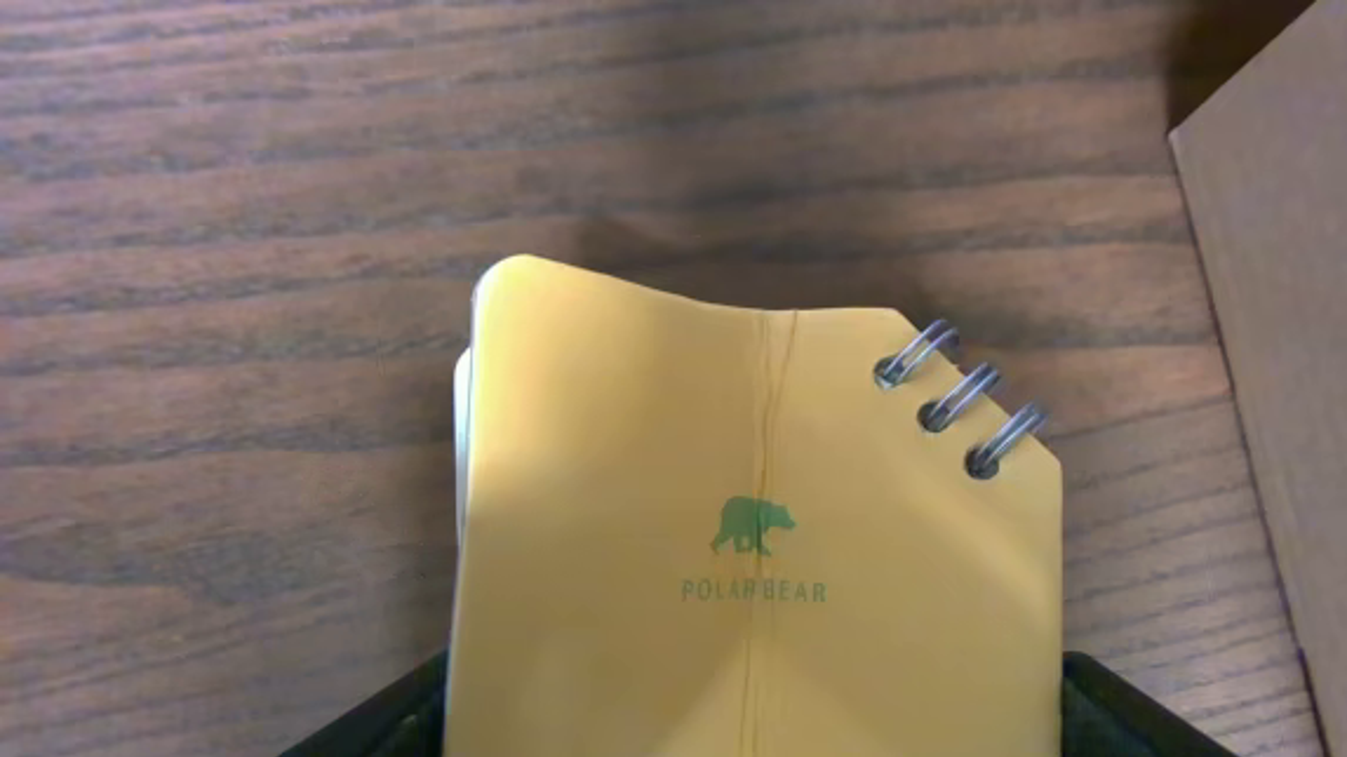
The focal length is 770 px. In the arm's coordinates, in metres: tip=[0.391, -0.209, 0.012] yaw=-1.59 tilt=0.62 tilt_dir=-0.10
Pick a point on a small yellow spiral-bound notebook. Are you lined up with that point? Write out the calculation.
Small yellow spiral-bound notebook: at (755, 654)
Going straight down, the gripper lands at: (750, 694)
Gap right in the image: about 0.000 m
Gap up in the image: about 0.007 m
Image right, in the arm's axes = (cos(yaw), sin(yaw)) = (cos(-1.59), sin(-1.59)) = (-0.019, -1.000)
Image up, in the arm's axes = (-sin(yaw), cos(yaw)) = (1.000, -0.019)
Move = gap right * image right + gap up * image up = 0.000 * (-0.019, -1.000) + 0.007 * (1.000, -0.019) = (0.007, 0.000) m
Target = tip + move = (0.391, -0.209) + (0.007, 0.000) = (0.398, -0.209) m
Length of the move = sqrt(0.007^2 + 0.000^2) = 0.007 m
Lined up (within 0.02 m)? 0.007 < 0.02, so yes
